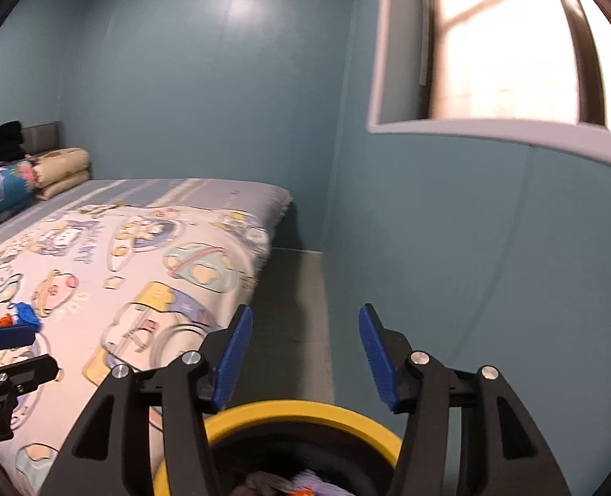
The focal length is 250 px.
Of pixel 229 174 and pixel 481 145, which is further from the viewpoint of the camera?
pixel 229 174

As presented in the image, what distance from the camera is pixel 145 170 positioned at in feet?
5.148

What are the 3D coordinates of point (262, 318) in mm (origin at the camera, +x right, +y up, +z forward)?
(-204, -334, 1151)

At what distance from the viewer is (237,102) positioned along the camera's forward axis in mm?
1390

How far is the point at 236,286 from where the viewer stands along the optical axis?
565 millimetres

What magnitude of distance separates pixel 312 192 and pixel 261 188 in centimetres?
35.5

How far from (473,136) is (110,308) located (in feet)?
2.021

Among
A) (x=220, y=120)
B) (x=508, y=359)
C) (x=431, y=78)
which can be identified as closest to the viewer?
(x=508, y=359)

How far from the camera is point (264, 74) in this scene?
1311mm

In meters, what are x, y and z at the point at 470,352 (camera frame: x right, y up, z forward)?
(0.170, -0.108, 0.202)

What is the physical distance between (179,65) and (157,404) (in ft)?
6.446

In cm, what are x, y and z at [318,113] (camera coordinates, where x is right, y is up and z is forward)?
(8.4, 84.6, 142.2)

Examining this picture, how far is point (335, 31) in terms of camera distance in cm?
116.3

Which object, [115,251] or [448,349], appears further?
[115,251]

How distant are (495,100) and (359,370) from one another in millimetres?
718

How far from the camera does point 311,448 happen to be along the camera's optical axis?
0.240m

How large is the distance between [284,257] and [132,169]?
4.590 feet

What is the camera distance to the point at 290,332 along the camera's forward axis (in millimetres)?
1083

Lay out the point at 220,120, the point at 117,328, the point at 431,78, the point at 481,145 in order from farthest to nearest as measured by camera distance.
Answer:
the point at 220,120
the point at 431,78
the point at 117,328
the point at 481,145

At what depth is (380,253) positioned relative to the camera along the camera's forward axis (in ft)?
1.827

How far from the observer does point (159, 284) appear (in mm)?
431

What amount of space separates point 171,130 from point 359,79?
1.307 meters

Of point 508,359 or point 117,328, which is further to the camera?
point 117,328
